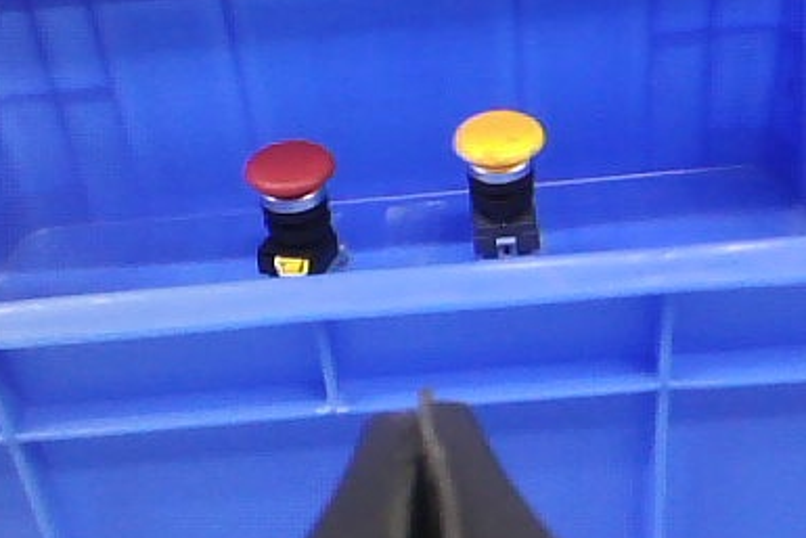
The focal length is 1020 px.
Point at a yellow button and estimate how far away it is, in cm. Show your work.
Pixel: (497, 139)
Edge pixels: (455, 140), (543, 140)
Size in pixels = 543 − 455 = 88 px
True size ≈ 3.7 cm
Depth = focal length × true size / size in pixels = 1020 × 3.7 / 88 = 42.9 cm
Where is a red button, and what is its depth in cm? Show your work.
Pixel: (287, 170)
Edge pixels: (245, 169), (333, 169)
Size in pixels = 333 − 245 = 88 px
True size ≈ 3.7 cm
Depth = focal length × true size / size in pixels = 1020 × 3.7 / 88 = 42.9 cm
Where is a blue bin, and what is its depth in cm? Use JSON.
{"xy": [40, 436], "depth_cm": 21.8}
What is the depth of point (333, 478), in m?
0.229
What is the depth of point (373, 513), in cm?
8.9
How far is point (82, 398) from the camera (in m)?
0.218
